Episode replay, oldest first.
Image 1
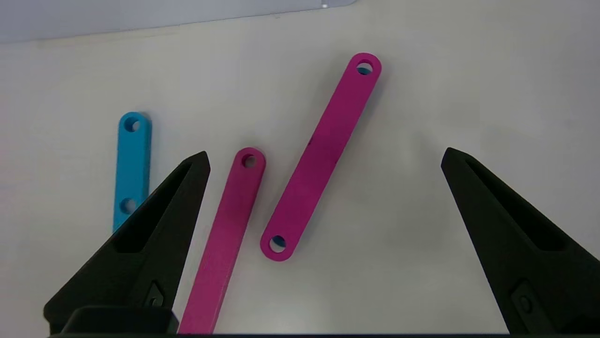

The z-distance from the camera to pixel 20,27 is 0.21 m.
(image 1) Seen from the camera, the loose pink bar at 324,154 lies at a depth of 0.17 m.
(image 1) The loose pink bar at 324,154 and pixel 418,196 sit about 0.06 m from each other.
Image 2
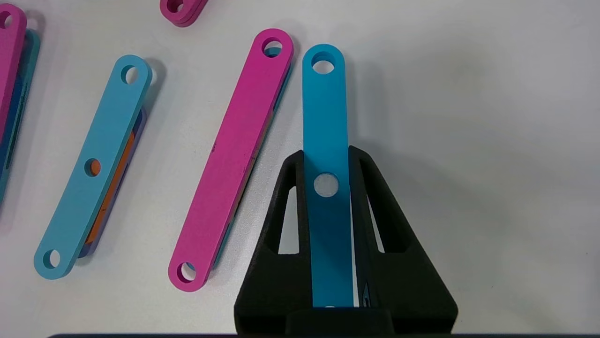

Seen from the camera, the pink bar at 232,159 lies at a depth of 0.14 m.
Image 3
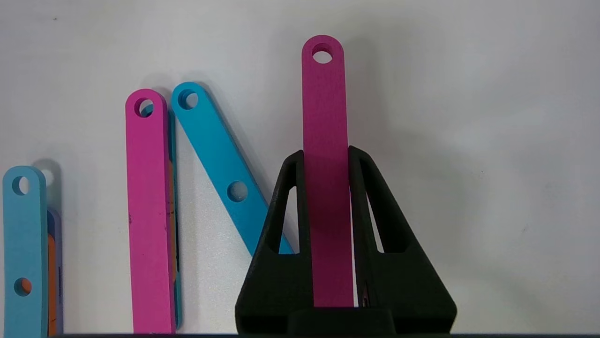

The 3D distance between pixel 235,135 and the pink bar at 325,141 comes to 0.05 m.
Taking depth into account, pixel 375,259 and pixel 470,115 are 0.10 m apart.
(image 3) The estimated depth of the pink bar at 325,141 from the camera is 0.13 m.
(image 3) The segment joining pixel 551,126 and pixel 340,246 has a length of 0.11 m.
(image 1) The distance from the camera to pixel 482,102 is 0.18 m.
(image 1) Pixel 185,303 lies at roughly 0.18 m from the camera.
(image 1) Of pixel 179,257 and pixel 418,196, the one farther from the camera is pixel 418,196.
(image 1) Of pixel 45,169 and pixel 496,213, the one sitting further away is pixel 45,169.
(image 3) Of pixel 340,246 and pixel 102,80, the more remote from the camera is pixel 102,80.
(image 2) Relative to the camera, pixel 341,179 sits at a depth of 0.13 m.
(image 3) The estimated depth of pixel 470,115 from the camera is 0.14 m.
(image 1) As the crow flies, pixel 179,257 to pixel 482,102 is 0.18 m.
